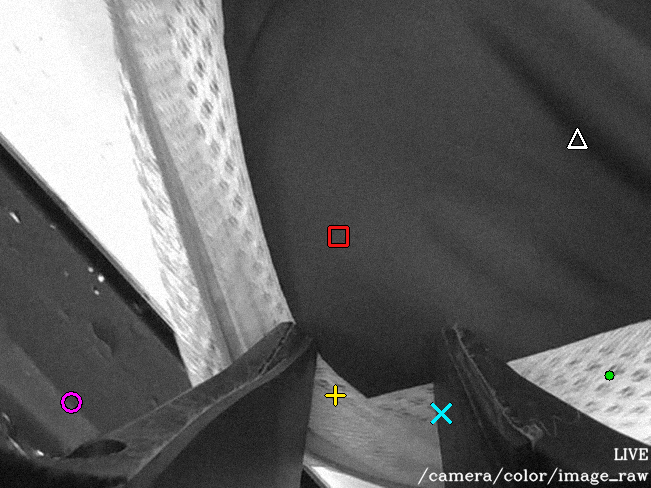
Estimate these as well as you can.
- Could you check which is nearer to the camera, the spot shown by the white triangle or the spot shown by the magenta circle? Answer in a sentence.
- Of the spot shown by the white triangle and the spot shown by the magenta circle, the camera is closer to the spot shown by the white triangle.
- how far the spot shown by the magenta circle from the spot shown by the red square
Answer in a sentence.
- The real-world distance between the spot shown by the magenta circle and the spot shown by the red square is approximately 12.6 cm.
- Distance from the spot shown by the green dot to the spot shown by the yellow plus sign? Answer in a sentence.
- In the real scene, the spot shown by the yellow plus sign and the spot shown by the green dot are separated by 6.4 cm, point to point.
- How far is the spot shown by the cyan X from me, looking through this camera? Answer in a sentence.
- The distance from the camera to the spot shown by the cyan X is 14.8 cm.
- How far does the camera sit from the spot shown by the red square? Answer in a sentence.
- The distance from the camera to the spot shown by the red square comes out to 14.8 cm.
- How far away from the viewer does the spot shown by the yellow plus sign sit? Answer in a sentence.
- In camera coordinates, the spot shown by the yellow plus sign has a depth of 14.6 cm.
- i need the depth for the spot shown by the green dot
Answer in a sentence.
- The picture puts the spot shown by the green dot at a depth of 12.8 cm.
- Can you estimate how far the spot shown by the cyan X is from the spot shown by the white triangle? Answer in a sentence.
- The distance of the spot shown by the white triangle from the spot shown by the cyan X is about 7.6 cm.
